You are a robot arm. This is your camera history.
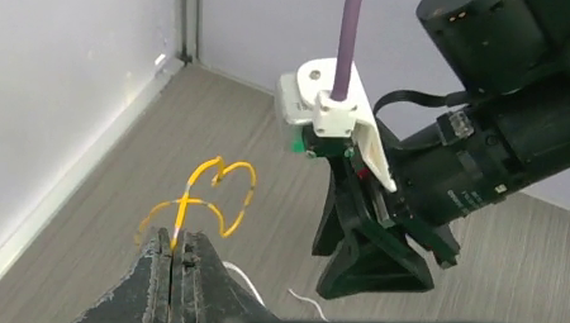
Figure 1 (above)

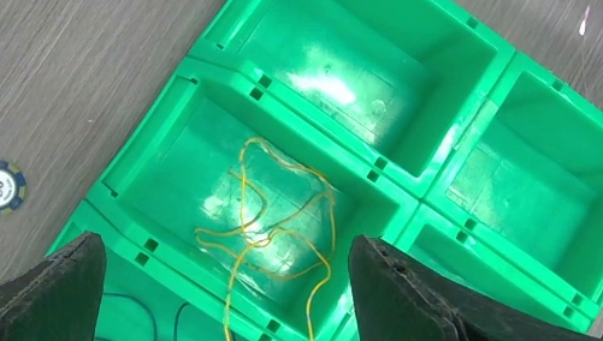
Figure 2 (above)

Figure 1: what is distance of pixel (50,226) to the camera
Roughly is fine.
59 centimetres.
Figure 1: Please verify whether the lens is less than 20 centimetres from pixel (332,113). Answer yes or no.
No.
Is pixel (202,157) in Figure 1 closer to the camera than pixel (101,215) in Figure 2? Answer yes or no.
No.
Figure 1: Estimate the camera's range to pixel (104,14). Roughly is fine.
60 centimetres.
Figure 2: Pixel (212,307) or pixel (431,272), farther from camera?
Pixel (212,307).
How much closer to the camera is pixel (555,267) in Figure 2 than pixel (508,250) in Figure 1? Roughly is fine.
22 centimetres.
